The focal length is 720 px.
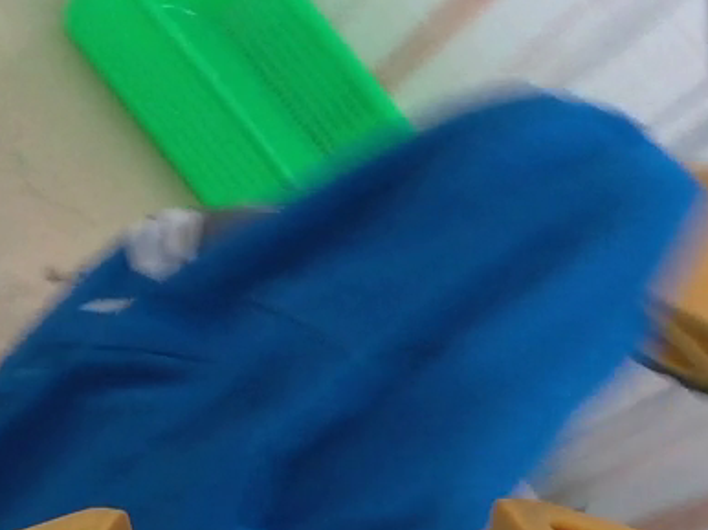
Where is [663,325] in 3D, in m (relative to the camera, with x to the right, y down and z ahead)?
(0.069, 0.014, 0.164)

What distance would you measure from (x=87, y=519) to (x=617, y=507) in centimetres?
75.5

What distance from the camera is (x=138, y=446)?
0.155 metres

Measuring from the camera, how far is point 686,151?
2.098 ft

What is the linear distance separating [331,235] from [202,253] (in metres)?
0.032

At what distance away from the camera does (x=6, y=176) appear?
44.3cm

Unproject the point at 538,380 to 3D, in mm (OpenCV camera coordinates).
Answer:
(34, 21, 135)

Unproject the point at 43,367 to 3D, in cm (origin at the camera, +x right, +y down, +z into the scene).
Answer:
(-7.5, 2.5, 16.7)

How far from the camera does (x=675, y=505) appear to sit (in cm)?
71.8

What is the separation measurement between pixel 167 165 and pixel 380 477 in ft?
1.555

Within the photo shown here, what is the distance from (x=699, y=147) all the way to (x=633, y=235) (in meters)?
0.558

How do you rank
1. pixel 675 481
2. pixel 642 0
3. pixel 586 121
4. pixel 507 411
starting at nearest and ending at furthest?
pixel 507 411 → pixel 586 121 → pixel 642 0 → pixel 675 481

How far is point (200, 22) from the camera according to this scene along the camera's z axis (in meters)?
0.731

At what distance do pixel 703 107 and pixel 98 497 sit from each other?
0.617m

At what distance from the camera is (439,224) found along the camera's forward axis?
15.1 cm

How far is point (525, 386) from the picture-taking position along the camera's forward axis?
134mm

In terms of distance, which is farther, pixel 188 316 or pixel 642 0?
pixel 642 0

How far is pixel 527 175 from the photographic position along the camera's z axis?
0.491 ft

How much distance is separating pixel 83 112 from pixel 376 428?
18.45 inches

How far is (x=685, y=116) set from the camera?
633 millimetres

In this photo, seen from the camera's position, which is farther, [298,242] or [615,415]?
[615,415]

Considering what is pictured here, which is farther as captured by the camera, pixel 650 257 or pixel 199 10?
pixel 199 10

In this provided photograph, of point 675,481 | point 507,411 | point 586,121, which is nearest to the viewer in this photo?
point 507,411
